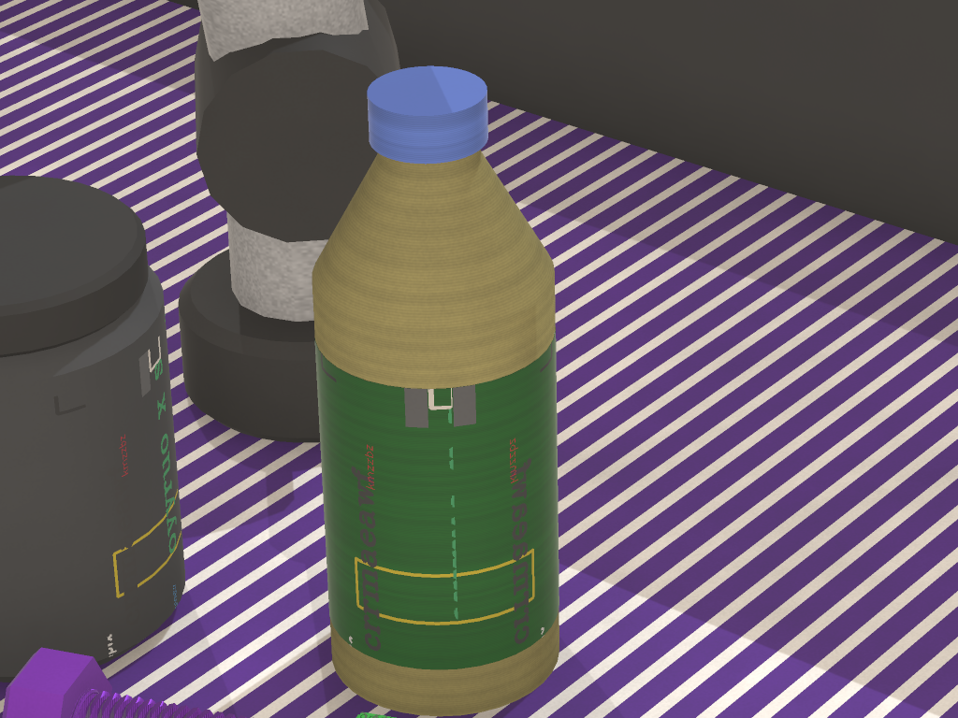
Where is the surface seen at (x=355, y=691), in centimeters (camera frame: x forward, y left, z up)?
(88.6, 3.3, -8.9)

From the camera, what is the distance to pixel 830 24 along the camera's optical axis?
111.1cm

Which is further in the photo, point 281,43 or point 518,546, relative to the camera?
point 281,43

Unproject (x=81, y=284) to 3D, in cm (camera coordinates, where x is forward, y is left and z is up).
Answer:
(84.8, 10.2, 1.9)

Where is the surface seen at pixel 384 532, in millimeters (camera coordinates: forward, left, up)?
(852, 24, -45)

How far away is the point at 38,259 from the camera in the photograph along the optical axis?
33.89 inches

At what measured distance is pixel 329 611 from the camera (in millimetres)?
892

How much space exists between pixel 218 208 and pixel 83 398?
0.974ft

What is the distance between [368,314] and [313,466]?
174mm

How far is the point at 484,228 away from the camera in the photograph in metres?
0.824

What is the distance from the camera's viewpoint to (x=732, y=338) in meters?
1.055

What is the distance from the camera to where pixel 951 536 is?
94.9 centimetres

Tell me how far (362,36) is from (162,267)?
0.559 ft

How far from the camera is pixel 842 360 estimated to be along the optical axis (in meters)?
1.041

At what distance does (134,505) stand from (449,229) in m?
0.127

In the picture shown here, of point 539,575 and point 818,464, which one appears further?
point 818,464

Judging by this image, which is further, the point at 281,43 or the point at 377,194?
the point at 281,43

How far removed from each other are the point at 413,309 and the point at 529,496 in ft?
0.220

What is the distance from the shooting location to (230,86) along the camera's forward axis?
0.947m

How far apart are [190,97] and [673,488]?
1.080 feet

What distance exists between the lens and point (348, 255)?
2.723 feet
